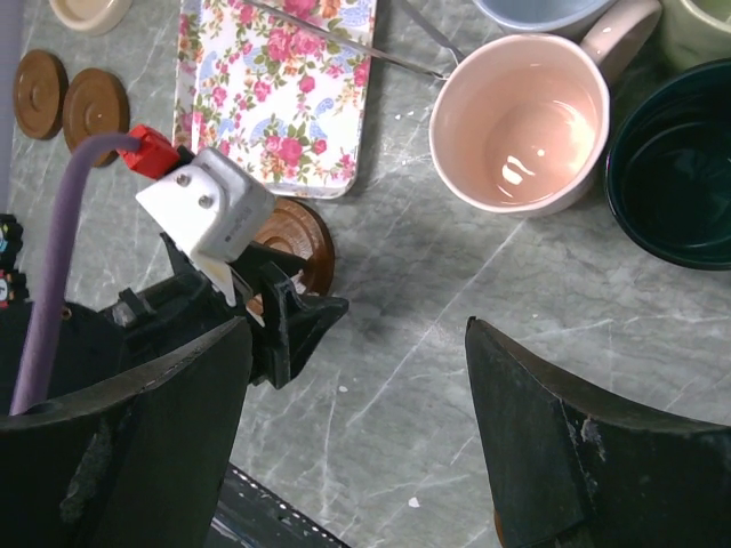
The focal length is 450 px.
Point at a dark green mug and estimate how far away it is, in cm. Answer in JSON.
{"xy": [668, 160], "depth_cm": 26.0}
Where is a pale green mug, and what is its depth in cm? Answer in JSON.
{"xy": [693, 25], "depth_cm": 19.2}
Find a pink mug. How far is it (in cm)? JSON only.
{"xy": [519, 126], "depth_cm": 29.7}
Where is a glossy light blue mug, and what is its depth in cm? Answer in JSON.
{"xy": [569, 19], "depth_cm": 20.1}
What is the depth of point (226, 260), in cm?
21.6
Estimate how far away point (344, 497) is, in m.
0.390
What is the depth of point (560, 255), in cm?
29.7
